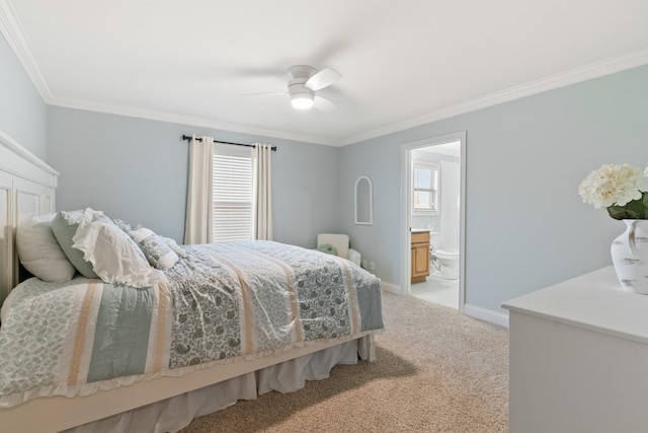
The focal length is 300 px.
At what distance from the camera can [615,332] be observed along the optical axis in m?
0.76

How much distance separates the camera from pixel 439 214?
5.92m

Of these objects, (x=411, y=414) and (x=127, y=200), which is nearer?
(x=411, y=414)

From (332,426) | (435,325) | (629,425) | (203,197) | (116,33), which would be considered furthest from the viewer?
(203,197)

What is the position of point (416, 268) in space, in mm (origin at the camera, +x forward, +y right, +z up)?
(4805, 1505, -839)

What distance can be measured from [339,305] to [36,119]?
10.8 feet

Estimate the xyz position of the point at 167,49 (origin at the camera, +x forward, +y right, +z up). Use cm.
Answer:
(222, -117, 125)

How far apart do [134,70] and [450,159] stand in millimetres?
5334

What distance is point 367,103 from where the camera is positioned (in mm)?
3342

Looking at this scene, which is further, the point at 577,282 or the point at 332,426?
the point at 332,426

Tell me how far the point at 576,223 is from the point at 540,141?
0.81 metres

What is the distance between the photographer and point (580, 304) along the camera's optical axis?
0.97 metres

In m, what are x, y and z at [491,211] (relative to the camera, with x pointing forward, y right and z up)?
(3.16, 1.79, 0.05)

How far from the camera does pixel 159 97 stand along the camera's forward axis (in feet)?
10.4

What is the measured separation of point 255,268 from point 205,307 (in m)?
0.45

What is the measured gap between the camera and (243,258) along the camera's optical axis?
7.95ft

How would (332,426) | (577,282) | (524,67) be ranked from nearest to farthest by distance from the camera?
(577,282)
(332,426)
(524,67)

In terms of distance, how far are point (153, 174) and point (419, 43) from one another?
3.32 metres

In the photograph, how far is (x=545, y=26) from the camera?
6.28ft

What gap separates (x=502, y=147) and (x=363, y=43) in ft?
6.23

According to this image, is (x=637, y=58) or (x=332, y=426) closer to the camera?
(x=332, y=426)

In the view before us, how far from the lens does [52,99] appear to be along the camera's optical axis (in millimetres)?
3152

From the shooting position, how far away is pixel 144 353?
1.50 meters
